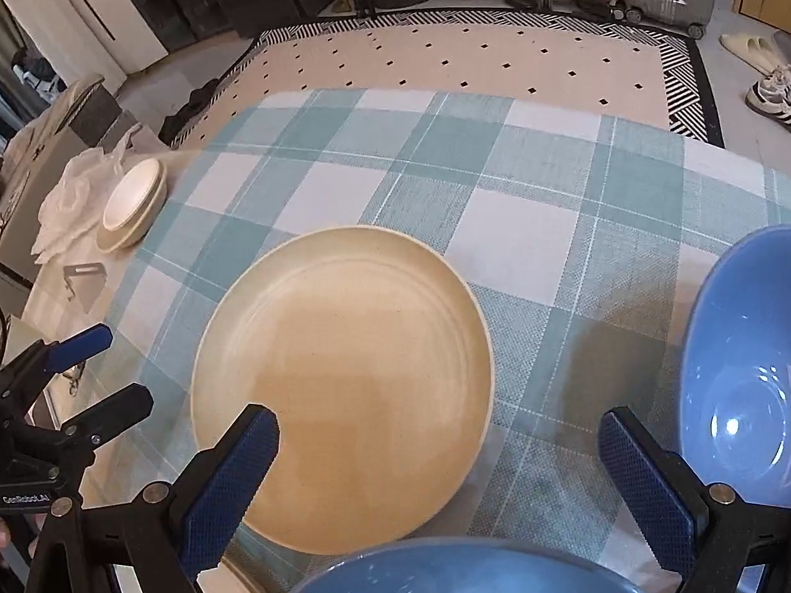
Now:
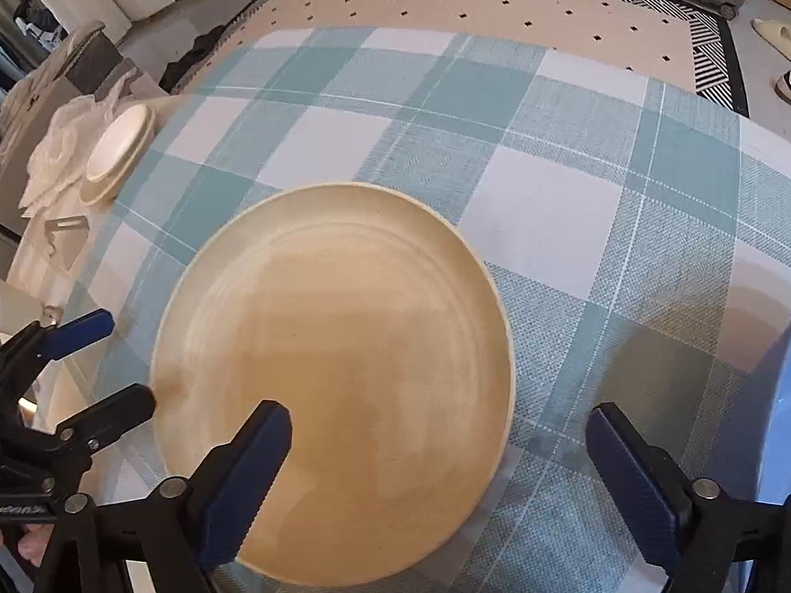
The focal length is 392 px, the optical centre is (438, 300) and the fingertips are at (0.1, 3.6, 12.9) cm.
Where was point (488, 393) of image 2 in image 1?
[474, 383]
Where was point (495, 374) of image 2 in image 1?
[480, 373]
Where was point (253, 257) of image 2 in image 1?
[275, 292]
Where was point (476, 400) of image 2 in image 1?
[466, 389]
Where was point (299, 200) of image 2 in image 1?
[312, 242]
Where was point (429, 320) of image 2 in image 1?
[424, 332]
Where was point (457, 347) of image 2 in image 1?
[447, 350]
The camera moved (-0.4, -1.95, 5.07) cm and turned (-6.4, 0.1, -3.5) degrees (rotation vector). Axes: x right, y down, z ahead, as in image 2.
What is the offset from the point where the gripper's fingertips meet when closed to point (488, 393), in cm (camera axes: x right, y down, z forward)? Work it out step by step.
In image 1: (474, 383)
Lens distortion: small
Corrected for the turn = (474, 383) rotated by (6.4, -0.1, 3.5) degrees = (469, 340)
Parallax in y = 340 − 393 = -53 px
Pixels from centre = 340 − 300 = 40 px
Depth = (focal length × move down − pixels from centre × move ahead) / parallax = (392 × (-1.95) − 40 × 5.07) / (-53) = (-764.4 − 202.8) / (-53) = -967.2 / (-53) = 18.2 cm
Right of the camera ≈ 2.4 cm
Down from the camera ≈ 4.5 cm
From the fingertips = (right, down, depth) − fingertips = (2.4, 4.5, 18.2) − (0.1, 3.6, 12.9) = (2.3, 0.9, 5.3) cm
Would the fingertips close on that exact spot? no
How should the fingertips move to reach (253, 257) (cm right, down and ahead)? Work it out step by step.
In image 1: (275, 292)
Lens distortion: too large to triangulate
Depth ≈ 23.2 cm
Right of the camera ≈ -11.9 cm
Down from the camera ≈ -2.8 cm
From the fingertips = (right, down, depth) − fingertips = (-11.9, -2.8, 23.2) − (0.1, 3.6, 12.9) = (-12.0, -6.4, 10.3) cm
Would the fingertips close on that exact spot? no
